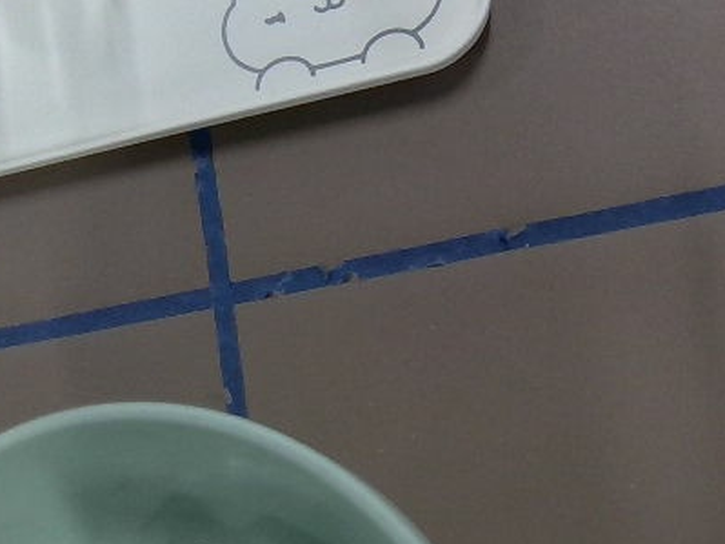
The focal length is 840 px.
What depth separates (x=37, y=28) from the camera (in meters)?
0.426

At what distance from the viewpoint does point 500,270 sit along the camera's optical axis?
0.346 metres

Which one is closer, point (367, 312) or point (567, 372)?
point (567, 372)

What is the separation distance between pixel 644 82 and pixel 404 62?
0.326 feet

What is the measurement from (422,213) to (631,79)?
102mm

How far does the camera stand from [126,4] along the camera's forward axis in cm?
41.2

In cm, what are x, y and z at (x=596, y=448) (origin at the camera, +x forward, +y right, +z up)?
(32.6, 9.4, -7.1)

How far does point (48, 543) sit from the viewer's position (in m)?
0.195

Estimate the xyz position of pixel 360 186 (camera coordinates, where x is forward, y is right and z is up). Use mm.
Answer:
(369, 0, 37)

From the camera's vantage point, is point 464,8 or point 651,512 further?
point 464,8

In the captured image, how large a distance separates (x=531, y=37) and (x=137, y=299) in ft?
0.690

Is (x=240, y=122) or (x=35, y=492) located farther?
(x=240, y=122)

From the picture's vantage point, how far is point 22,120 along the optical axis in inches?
16.60

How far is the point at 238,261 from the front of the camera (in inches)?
15.08

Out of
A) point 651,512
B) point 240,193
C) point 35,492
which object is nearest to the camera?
point 35,492

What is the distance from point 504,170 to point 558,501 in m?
0.138

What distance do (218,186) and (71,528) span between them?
218mm

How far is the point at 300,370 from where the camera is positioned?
14.50 inches

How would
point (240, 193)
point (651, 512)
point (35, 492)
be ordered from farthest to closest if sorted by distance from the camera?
point (240, 193)
point (651, 512)
point (35, 492)

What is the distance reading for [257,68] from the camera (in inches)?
15.20

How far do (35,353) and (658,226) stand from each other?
11.35 inches

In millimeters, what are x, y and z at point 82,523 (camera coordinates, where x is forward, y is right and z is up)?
(195, -63, -57)

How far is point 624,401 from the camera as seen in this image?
1.067 feet
